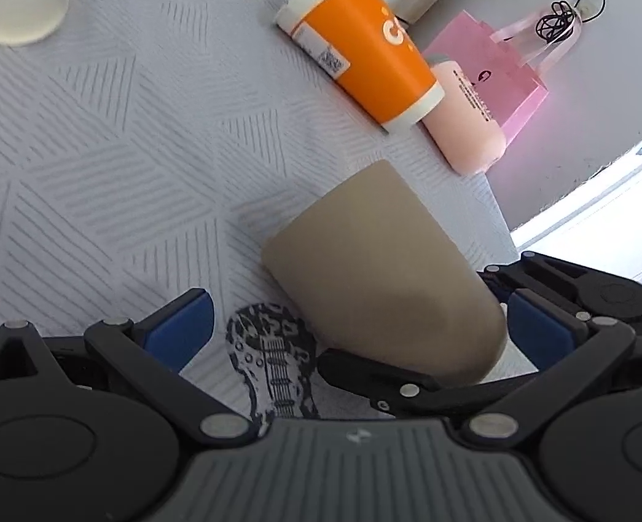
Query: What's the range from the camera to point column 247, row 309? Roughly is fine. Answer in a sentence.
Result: The z-distance from the camera to point column 247, row 309 is 20 cm.
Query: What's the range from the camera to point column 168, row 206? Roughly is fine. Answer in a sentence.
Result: The z-distance from the camera to point column 168, row 206 is 20 cm.
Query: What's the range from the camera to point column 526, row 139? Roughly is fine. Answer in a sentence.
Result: The z-distance from the camera to point column 526, row 139 is 85 cm.
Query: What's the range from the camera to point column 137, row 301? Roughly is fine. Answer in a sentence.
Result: The z-distance from the camera to point column 137, row 301 is 17 cm.
